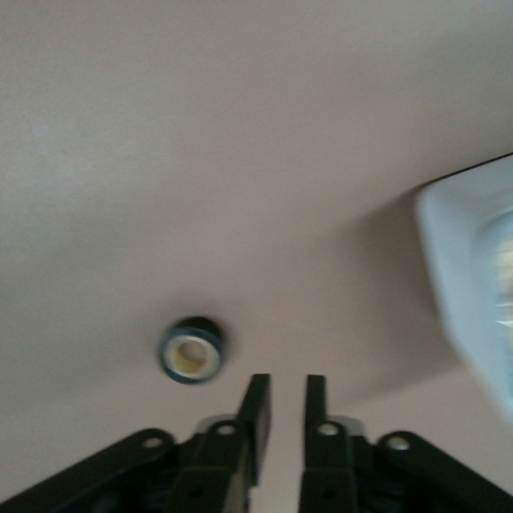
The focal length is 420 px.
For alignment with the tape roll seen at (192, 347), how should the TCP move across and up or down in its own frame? Left 86 mm; down 21 mm.
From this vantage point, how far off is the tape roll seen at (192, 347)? 330 mm.
